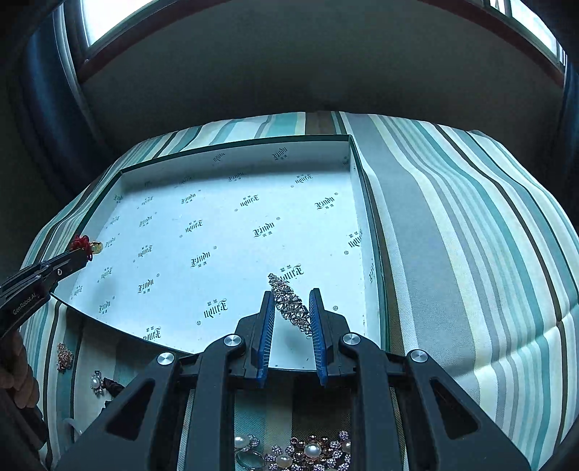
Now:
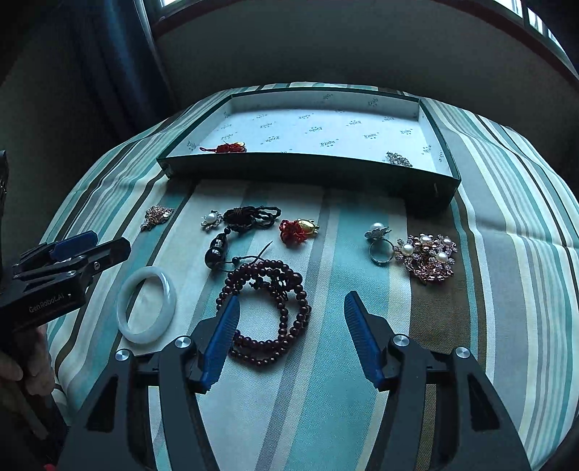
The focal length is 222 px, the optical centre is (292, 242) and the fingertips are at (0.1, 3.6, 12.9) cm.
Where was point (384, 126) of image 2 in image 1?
[292, 199]
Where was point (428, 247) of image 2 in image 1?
[313, 462]
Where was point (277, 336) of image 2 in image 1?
out of view
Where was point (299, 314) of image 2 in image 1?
out of view
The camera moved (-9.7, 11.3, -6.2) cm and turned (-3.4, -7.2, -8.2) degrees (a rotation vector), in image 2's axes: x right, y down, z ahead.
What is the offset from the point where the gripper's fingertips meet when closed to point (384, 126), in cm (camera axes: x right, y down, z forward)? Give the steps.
Match in image 1: (292, 199)
Lens distortion: too large to triangulate
Estimated depth ≈ 26.0 cm
Right of the camera ≈ 12.9 cm
Down from the camera ≈ -16.1 cm
From the fingertips = (right, down, depth) - fingertips = (12.9, -16.1, 26.0) - (0.1, 3.6, 12.9) = (12.8, -19.7, 13.1) cm
Between the fingers? no
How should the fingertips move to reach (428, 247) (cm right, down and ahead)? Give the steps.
Match in image 1: (313, 462)
Lens distortion: too large to triangulate
Estimated depth ≈ 14.3 cm
Right of the camera ≈ 10.1 cm
Down from the camera ≈ 0.4 cm
From the fingertips = (right, down, depth) - fingertips = (10.1, 0.4, 14.3) - (0.1, 3.6, 12.9) = (10.0, -3.2, 1.4) cm
Between the fingers? no
